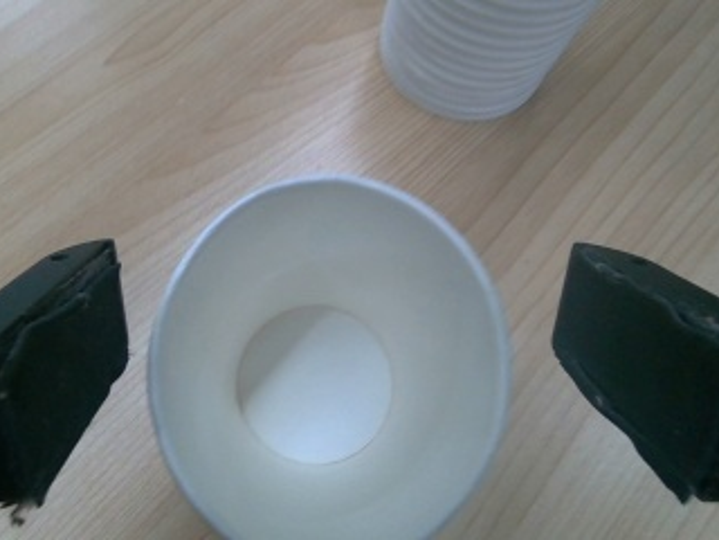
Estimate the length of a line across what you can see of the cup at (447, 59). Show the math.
Real span ≈ 6.5 cm
Edges: (383, 59), (556, 59)
Span in pixels = 556 - 383 = 173 px
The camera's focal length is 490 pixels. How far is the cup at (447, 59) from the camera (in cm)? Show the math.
Depth = focal length * real span / span in pixels = 490 * 6.5 / 173 = 18.4 cm
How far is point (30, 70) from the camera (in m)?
0.206
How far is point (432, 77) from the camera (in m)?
0.187
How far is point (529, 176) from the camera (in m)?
0.196
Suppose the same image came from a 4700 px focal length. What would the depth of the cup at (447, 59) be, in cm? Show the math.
Depth = focal length * real span / span in pixels = 4700 * 6.5 / 173 = 176.6 cm
